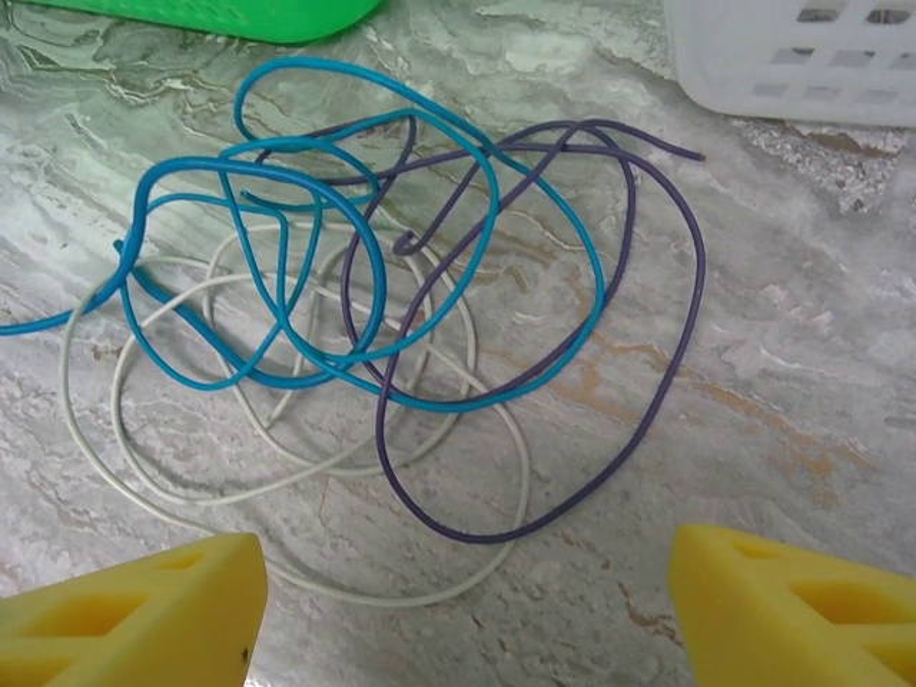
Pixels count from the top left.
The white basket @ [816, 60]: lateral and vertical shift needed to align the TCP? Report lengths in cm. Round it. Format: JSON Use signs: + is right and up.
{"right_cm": 7, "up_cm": 8}
